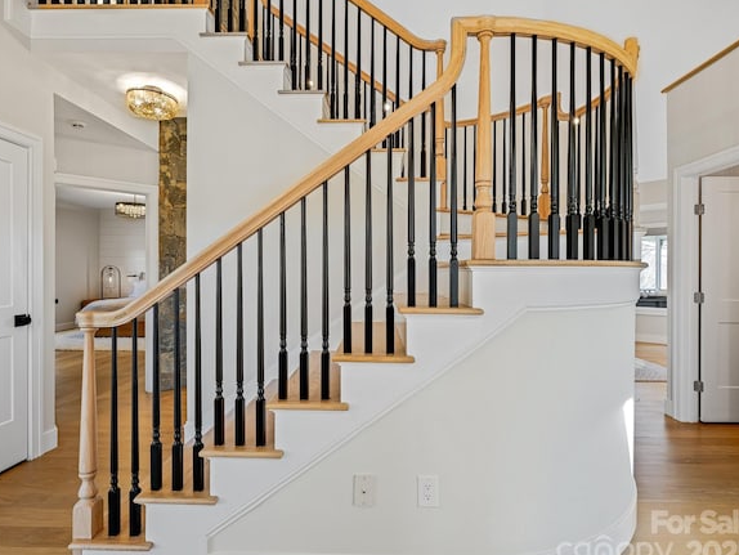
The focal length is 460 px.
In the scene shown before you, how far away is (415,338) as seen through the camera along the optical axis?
1.75 m

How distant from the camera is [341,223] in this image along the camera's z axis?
10.0ft

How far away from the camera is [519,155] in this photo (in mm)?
4587

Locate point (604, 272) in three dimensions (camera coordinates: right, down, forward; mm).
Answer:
(938, -21, 1825)

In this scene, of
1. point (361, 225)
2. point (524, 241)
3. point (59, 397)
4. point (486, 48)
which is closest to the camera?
point (486, 48)

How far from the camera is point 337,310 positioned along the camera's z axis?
310 centimetres

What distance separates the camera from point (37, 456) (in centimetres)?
298

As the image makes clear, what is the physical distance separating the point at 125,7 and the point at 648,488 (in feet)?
13.9

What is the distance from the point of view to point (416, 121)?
4.22m

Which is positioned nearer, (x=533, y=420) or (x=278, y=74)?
(x=533, y=420)

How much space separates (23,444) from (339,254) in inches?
91.8

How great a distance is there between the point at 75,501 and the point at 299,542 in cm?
141

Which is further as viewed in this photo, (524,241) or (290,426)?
(524,241)

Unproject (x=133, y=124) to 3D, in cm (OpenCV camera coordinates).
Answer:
(-221, -143, 430)

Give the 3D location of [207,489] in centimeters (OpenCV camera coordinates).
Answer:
(-64, 84, 183)

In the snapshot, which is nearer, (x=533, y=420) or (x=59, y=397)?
(x=533, y=420)

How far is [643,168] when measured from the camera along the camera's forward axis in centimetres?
642

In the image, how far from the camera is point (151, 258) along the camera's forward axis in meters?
4.64

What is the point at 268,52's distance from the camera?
3.11 m

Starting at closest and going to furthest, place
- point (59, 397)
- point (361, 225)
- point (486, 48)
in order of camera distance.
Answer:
point (486, 48)
point (361, 225)
point (59, 397)

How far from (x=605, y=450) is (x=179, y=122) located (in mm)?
4447

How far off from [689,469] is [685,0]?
198 inches

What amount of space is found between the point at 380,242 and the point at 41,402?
2.48m
